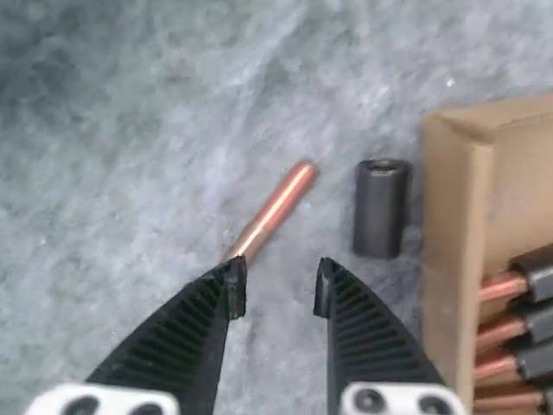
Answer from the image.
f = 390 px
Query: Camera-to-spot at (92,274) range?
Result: 5.9 in.
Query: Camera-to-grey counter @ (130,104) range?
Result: It's about 5.1 in away.
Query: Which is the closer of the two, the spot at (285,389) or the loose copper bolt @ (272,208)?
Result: The loose copper bolt @ (272,208), I think.
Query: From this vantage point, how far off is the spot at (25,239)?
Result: That's 5.6 in.
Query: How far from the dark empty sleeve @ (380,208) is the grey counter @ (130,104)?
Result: Roughly 3.6 in.
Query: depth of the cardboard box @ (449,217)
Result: The depth is 4.8 in.
